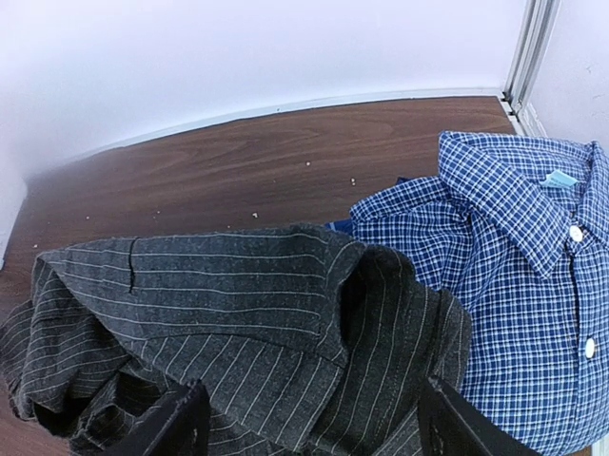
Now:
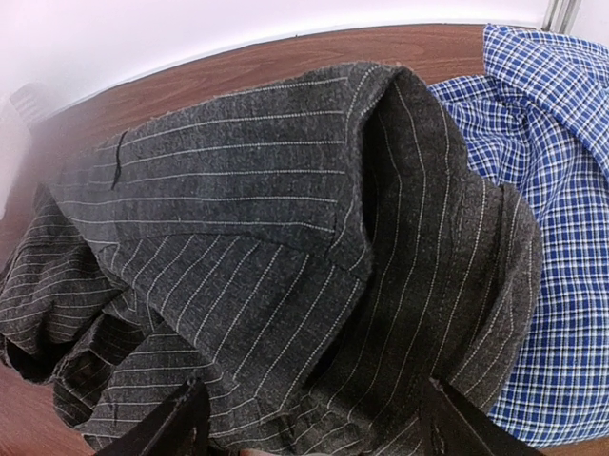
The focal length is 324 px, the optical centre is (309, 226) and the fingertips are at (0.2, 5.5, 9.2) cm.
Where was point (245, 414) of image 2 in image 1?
[256, 452]
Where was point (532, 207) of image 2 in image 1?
[469, 293]
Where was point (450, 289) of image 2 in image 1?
[402, 362]
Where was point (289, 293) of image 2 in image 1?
[292, 378]
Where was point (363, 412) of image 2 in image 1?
[342, 448]
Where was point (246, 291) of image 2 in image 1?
[261, 380]
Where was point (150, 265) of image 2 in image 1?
[178, 358]
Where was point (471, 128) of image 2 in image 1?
[424, 228]
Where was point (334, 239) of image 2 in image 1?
[319, 340]
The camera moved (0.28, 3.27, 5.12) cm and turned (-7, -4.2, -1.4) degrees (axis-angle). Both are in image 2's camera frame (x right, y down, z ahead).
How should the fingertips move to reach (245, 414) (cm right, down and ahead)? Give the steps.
In image 1: (256, 452)
Lens distortion: too large to triangulate
Estimated depth ≈ 13.7 cm
Right of the camera ≈ -3.1 cm
Down from the camera ≈ 9.2 cm
From the fingertips = (right, down, depth) - fingertips = (-3.1, 9.2, 13.7) - (0.2, 5.5, 9.2) = (-3.3, 3.7, 4.5) cm
Would the fingertips close on that exact spot? no
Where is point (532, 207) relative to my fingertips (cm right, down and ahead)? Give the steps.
In image 1: (469, 293)
Lens distortion: too large to triangulate
Estimated depth ≈ 13.2 cm
Right of the camera ≈ 10.9 cm
Down from the camera ≈ -0.9 cm
From the fingertips = (right, down, depth) - fingertips = (10.9, -0.9, 13.2) - (0.2, 5.5, 9.2) = (10.7, -6.4, 4.0) cm
Would the fingertips close on that exact spot? no
